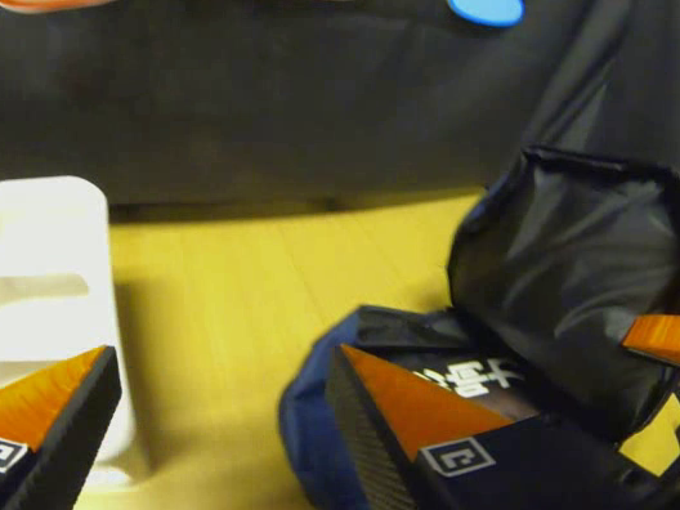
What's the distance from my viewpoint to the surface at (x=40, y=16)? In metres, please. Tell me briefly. Looking through the camera, the surface at (x=40, y=16) is about 0.230 metres away.
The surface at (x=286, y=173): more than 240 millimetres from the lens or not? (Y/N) Y
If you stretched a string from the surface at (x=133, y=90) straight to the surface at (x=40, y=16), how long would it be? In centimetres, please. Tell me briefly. As the crow flies, the surface at (x=133, y=90) to the surface at (x=40, y=16) is 13.4 centimetres.
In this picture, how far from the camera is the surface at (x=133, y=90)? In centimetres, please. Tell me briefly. The distance from the camera to the surface at (x=133, y=90) is 34.8 centimetres.
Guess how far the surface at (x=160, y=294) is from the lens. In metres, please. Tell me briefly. Along the camera's viewing axis, the surface at (x=160, y=294) is 0.464 metres out.
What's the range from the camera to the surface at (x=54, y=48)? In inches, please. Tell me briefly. In this image, the depth of the surface at (x=54, y=48) is roughly 10.5 inches.
